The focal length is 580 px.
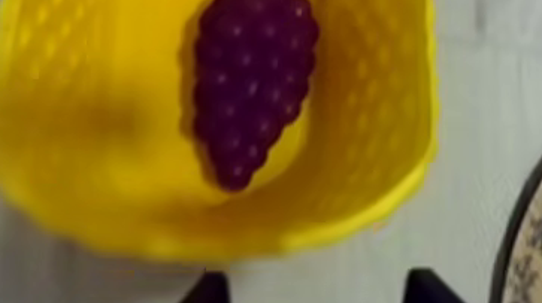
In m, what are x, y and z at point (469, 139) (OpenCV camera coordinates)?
(0.125, -0.008, 0.349)

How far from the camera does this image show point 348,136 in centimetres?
30.4

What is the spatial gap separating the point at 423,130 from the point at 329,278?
134 mm

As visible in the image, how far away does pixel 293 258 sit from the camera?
1.097 feet

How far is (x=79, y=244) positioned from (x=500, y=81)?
0.932 ft

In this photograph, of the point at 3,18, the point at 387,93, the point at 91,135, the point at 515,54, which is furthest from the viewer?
the point at 515,54

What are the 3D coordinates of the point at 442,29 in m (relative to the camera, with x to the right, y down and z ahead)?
(0.111, -0.080, 0.359)

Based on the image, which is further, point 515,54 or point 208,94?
point 515,54

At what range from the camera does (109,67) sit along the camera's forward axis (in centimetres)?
33.9

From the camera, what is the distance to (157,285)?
1.073 feet

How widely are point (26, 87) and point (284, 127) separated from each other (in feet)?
0.495

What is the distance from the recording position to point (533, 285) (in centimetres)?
32.6

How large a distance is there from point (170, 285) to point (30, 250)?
0.090 meters

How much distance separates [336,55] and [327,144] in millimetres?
51

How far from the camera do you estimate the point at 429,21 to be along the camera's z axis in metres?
0.237

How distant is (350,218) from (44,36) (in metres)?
0.174

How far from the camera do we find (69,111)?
0.966 feet

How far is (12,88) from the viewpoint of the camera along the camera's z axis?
23.7cm

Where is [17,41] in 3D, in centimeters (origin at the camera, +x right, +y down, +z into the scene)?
(-11.6, -5.1, 24.2)

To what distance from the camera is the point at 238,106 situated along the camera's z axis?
321 millimetres

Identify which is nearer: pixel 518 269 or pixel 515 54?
pixel 518 269

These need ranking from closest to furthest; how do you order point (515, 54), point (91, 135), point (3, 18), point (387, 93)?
point (3, 18) < point (387, 93) < point (91, 135) < point (515, 54)
